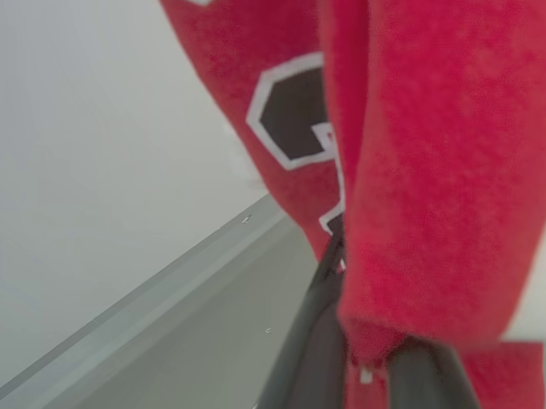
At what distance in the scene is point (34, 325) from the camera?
25.80 inches

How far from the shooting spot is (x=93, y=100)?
618 mm

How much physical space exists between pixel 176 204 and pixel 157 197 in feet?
0.12

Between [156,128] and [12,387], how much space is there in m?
0.46

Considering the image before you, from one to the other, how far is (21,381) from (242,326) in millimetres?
348

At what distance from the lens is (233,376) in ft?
2.19

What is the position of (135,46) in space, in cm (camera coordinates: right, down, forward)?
(-18.9, -22.2, 63.2)

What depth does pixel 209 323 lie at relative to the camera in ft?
2.57

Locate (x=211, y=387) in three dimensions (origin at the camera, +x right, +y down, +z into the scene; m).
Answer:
(-0.101, 0.302, 0.665)

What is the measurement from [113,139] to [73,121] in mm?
56

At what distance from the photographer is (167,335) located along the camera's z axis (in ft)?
2.60

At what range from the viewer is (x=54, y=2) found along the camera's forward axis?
1.857 feet

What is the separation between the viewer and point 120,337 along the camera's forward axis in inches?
29.39

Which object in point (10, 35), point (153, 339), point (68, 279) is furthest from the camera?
point (153, 339)

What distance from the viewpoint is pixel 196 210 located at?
0.75 metres

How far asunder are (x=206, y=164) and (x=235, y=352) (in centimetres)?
33.6

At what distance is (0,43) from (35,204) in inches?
7.98

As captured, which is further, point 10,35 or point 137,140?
point 137,140

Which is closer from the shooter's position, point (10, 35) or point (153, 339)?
point (10, 35)

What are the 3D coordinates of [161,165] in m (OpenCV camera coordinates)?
(-0.174, -0.061, 0.695)

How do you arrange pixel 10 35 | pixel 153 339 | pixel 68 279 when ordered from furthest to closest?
1. pixel 153 339
2. pixel 68 279
3. pixel 10 35

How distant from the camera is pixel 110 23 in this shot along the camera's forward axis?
607mm
